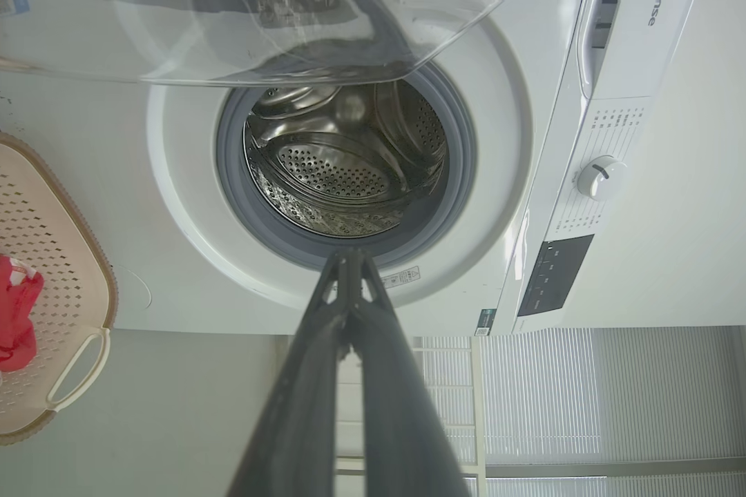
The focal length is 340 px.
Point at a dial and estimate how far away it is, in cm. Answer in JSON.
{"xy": [604, 173], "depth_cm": 42.6}
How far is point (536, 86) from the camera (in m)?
0.381
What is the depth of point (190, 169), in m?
0.472
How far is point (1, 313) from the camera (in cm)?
38.7
